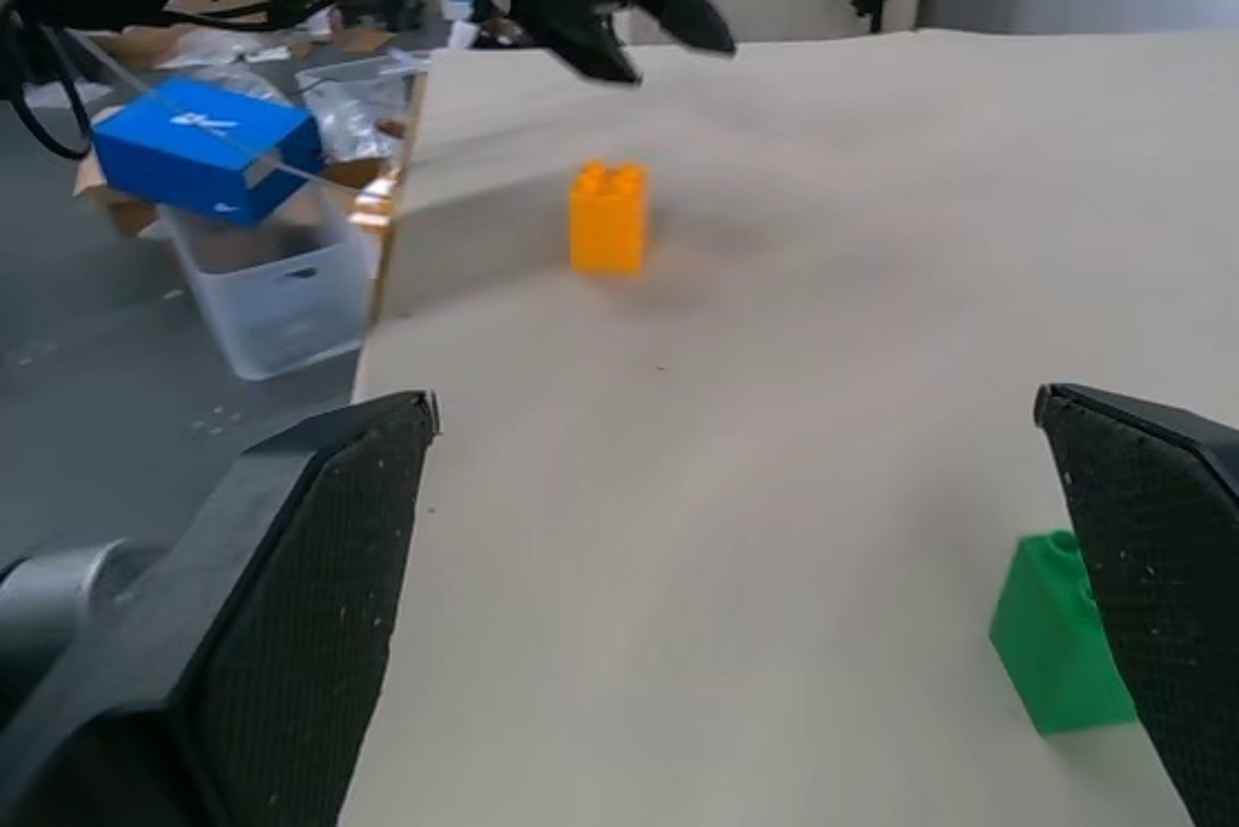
If a robot asked for the item further left, in the camera's view, chose wrongly, which did it take, the orange-yellow cube at (607, 199) or the green cube at (1048, 634)? Answer: the green cube
First claim: the green cube at (1048, 634) is closer to the camera than the orange-yellow cube at (607, 199). Second claim: the orange-yellow cube at (607, 199) is closer to the camera than the green cube at (1048, 634). Which should be accepted, the second claim or the first claim? Answer: the first claim
To centre the green cube at (1048, 634) by extending the frame, which side should I extend, right or left? Answer: right
If the green cube at (1048, 634) and the orange-yellow cube at (607, 199) were slid sideways until both sat on one line of sight from the camera, which would be hidden behind the other, the green cube at (1048, 634) or the orange-yellow cube at (607, 199)? Answer: the orange-yellow cube
